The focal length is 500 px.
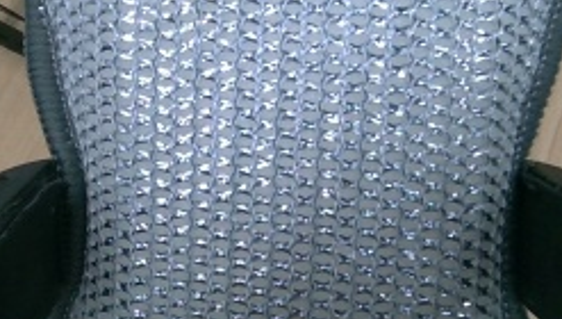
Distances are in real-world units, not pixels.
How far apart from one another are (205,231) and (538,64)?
5.9 centimetres

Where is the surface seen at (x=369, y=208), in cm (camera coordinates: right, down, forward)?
(1.4, 0.8, 8.1)

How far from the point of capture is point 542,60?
0.083 metres

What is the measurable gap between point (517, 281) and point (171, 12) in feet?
0.239

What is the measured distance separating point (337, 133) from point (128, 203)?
0.116 ft

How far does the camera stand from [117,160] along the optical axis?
0.077 m

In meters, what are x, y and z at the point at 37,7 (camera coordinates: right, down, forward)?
(-0.039, -0.024, 0.075)

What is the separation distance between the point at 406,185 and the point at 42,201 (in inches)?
2.25

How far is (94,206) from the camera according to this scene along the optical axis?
0.080 meters

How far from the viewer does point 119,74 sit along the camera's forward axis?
2.96 inches

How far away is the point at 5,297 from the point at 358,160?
55 millimetres

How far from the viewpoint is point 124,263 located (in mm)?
79

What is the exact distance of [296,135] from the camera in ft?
0.254

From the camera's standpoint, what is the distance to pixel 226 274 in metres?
0.080

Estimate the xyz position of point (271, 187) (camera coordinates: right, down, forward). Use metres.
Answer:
(-0.002, 0.004, 0.079)

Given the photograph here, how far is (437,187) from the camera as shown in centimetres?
8.1

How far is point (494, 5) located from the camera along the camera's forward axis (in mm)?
79

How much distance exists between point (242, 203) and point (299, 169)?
0.034 feet
